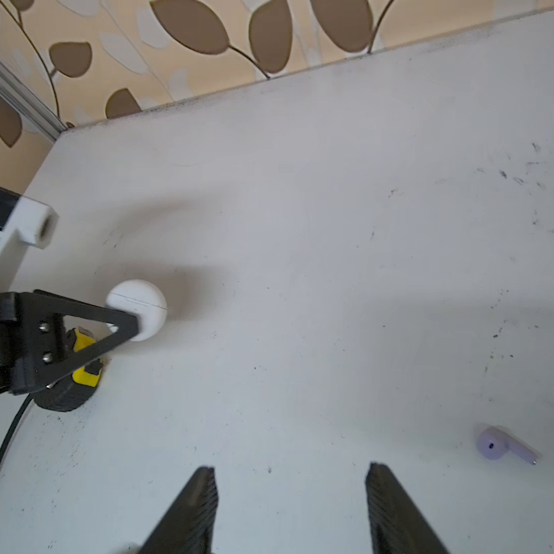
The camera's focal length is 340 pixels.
With only the camera's flash lighting them and equally reflective surfaces, which should I tell someone will look dimmer, the earbud near 494,442 or the tape measure?
=> The tape measure.
If this photo were rotated a full 360 degrees, would the tape measure end up to the left or right of the earbud near 494,442?
=> Left.
Looking through the back of a transparency of this image, is the tape measure on the right or left of the earbud near 494,442?
=> Right.
If the two objects were slid sideways until they lined up along the camera's line of sight, which would be blocked from view, the tape measure or the earbud near 494,442?
=> The tape measure.
